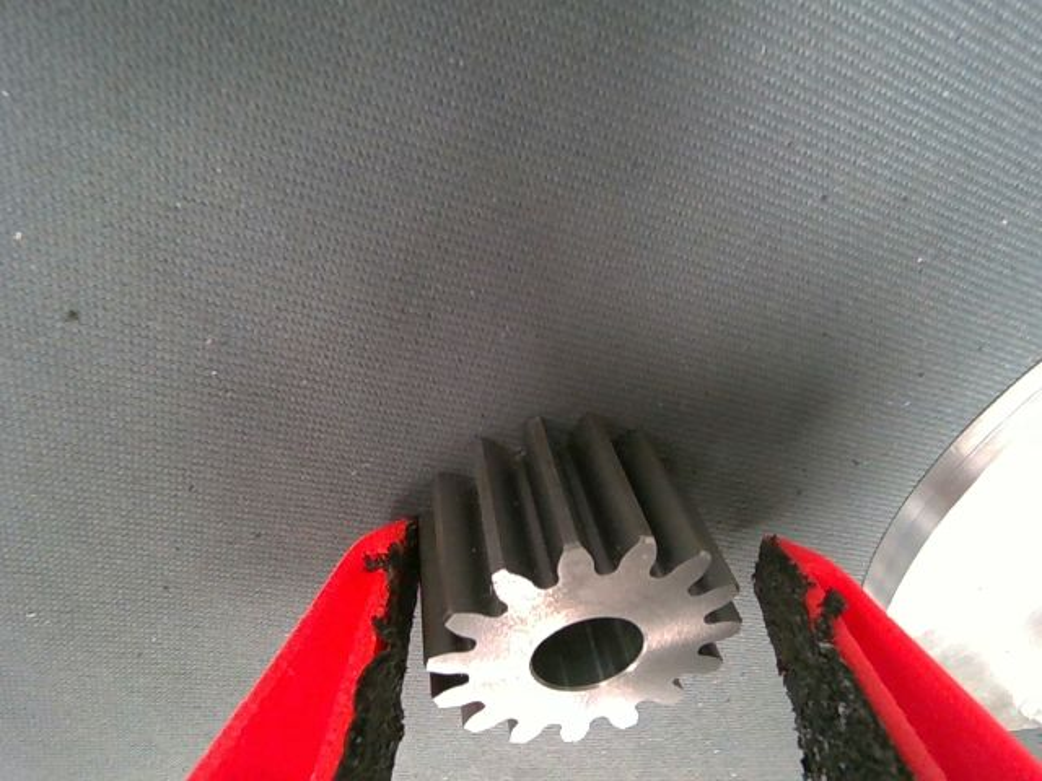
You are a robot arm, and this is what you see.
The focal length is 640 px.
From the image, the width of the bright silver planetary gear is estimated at 1.6 in.
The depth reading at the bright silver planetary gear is 2.9 in.
